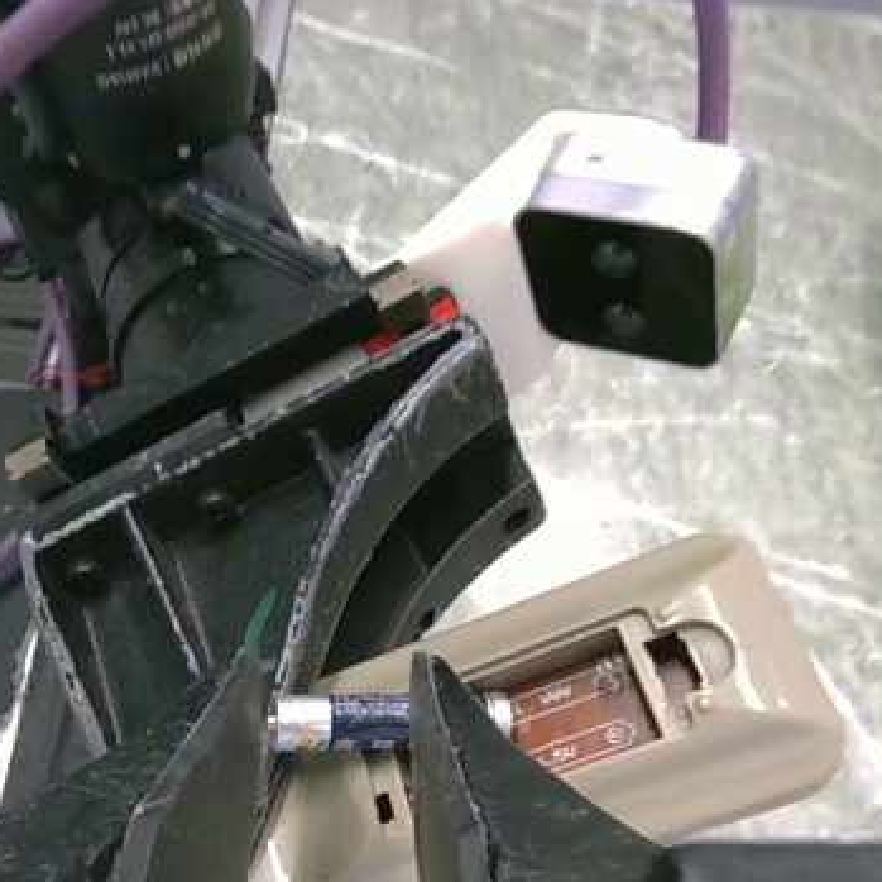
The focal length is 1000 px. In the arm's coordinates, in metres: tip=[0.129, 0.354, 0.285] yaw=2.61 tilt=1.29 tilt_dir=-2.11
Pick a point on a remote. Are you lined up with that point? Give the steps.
Remote: pixel (749, 759)
Where the gripper would land if lowered straight down: (338, 719)
Offset right in the picture ≈ 0.072 m
Offset up in the picture ≈ -0.005 m
Picture right, in the arm's axes = (cos(yaw), sin(yaw)) = (cos(2.61), sin(2.61)) = (-0.862, 0.507)
Picture up, in the arm's axes = (-sin(yaw), cos(yaw)) = (-0.507, -0.862)
Move = offset right × picture right + offset up × picture up = 0.072 × (-0.862, 0.507) + (-0.005) × (-0.507, -0.862) = (-0.060, 0.041) m
Target = tip + move = (0.129, 0.354) + (-0.060, 0.041) = (0.069, 0.395) m
Distance to move = √((-0.060)² + 0.041²) = 0.073 m
Lined up (within 0.02 m)? 0.073 ≥ 0.02, so no
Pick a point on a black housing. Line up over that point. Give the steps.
Black housing: pixel (142, 26)
Where the gripper would land if lowered straight down: (338, 719)
Offset right in the picture ≈ -0.042 m
Offset up in the picture ≈ 0.138 m
Picture right, in the arm's axes = (cos(yaw), sin(yaw)) = (cos(2.61), sin(2.61)) = (-0.862, 0.507)
Picture up, in the arm's axes = (-sin(yaw), cos(yaw)) = (-0.507, -0.862)
Move = offset right × picture right + offset up × picture up = -0.042 × (-0.862, 0.507) + 0.138 × (-0.507, -0.862) = (-0.034, -0.140) m
Target = tip + move = (0.129, 0.354) + (-0.034, -0.140) = (0.095, 0.214) m
Distance to move = √((-0.034)² + (-0.140)²) = 0.144 m
Lined up before the move (within 0.02 m)? 0.144 ≥ 0.02, so no
